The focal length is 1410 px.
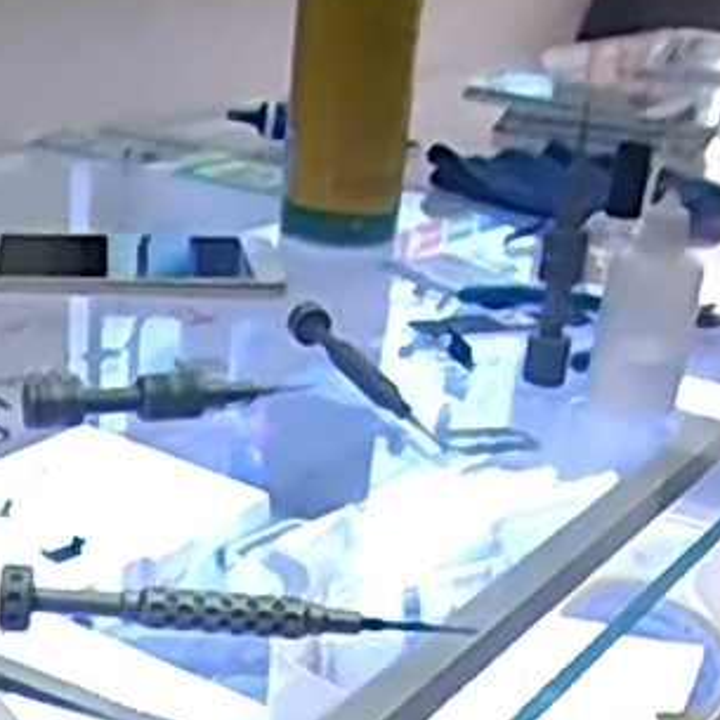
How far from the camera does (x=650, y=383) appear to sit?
55.1 cm

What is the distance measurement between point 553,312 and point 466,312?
0.246ft

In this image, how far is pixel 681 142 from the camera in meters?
1.10

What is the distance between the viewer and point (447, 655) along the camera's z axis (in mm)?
392

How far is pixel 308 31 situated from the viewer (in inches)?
28.96

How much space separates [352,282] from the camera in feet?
2.50

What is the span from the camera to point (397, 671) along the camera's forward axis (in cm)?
38.8

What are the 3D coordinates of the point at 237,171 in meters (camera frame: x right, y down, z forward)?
(-0.082, -0.124, 0.938)

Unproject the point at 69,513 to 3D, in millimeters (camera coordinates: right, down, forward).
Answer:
(-209, 110, 992)

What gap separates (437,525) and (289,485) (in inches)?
10.23

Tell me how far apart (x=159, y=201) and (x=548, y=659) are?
15.61 inches

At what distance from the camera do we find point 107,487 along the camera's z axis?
3.240 feet

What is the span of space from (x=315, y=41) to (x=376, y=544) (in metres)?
0.26

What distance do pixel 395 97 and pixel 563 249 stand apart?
0.642 ft

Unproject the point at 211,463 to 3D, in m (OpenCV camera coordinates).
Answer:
(-0.109, 0.076, 1.023)

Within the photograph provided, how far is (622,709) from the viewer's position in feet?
2.19

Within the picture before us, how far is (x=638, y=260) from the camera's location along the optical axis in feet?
1.83
